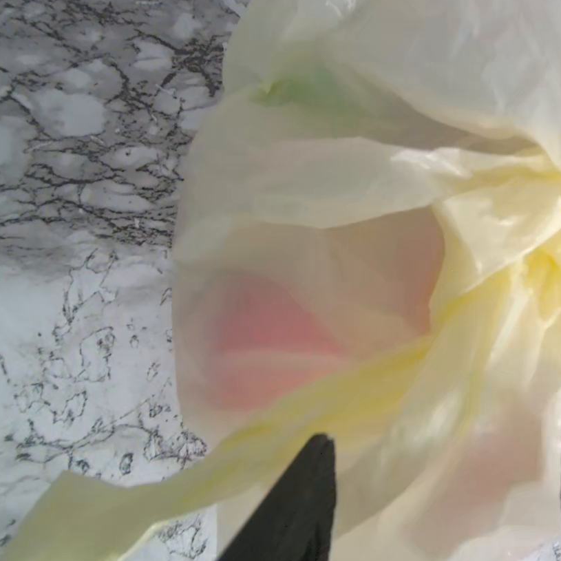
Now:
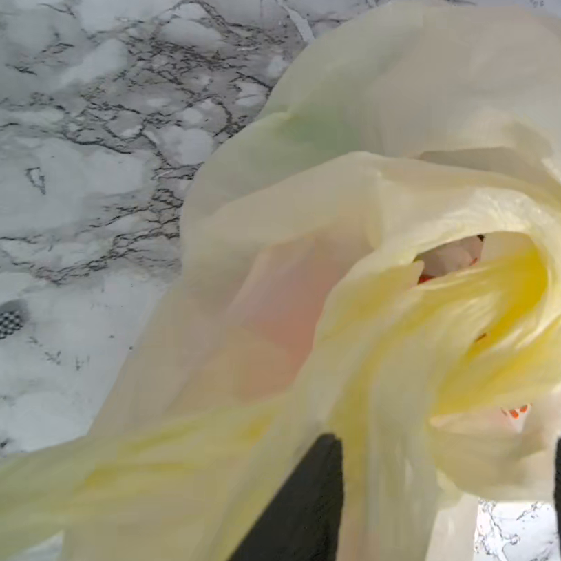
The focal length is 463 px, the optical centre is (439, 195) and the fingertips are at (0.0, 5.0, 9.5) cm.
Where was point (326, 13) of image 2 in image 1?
out of view
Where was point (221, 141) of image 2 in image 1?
[117, 109]
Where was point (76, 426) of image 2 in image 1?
out of view
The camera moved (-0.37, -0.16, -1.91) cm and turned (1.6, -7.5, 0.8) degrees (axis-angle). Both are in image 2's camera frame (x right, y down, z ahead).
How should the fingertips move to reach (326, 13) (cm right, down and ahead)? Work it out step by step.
Same point in image 1: out of view, so can't triangulate
Estimated depth ≈ 29.7 cm
Right of the camera ≈ -7.3 cm
Down from the camera ≈ -11.0 cm
Offset = (right, down, depth) − fingertips = (-7.3, -11.0, 29.7) − (0.0, 5.0, 9.5) = (-7.3, -16.0, 20.2) cm
Is that point where the fingertips would close? no
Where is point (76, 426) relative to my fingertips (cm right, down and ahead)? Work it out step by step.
Same point in image 1: out of view, so can't triangulate
Estimated depth ≈ 24.6 cm
Right of the camera ≈ -19.4 cm
Down from the camera ≈ 11.5 cm
Offset = (right, down, depth) − fingertips = (-19.4, 11.5, 24.6) − (0.0, 5.0, 9.5) = (-19.4, 6.5, 15.1) cm
Is that point where the fingertips would close? no
